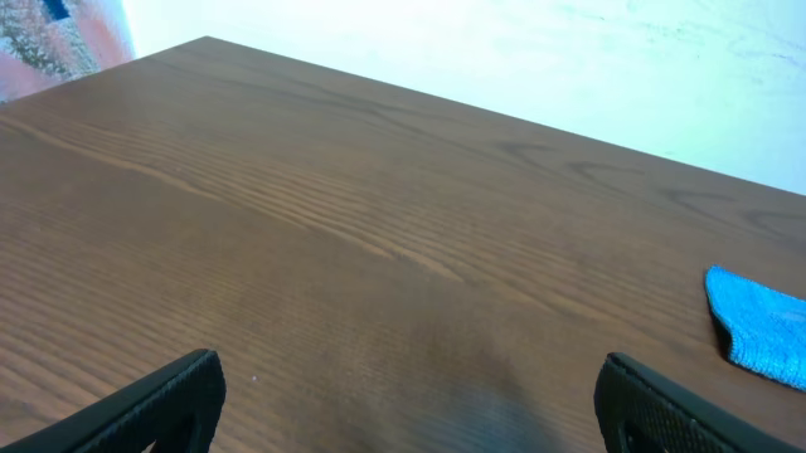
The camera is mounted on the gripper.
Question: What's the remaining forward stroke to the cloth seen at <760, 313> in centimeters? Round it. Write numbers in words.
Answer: Twenty centimetres.

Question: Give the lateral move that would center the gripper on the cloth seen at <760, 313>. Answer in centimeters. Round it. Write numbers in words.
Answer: Right twenty-nine centimetres.

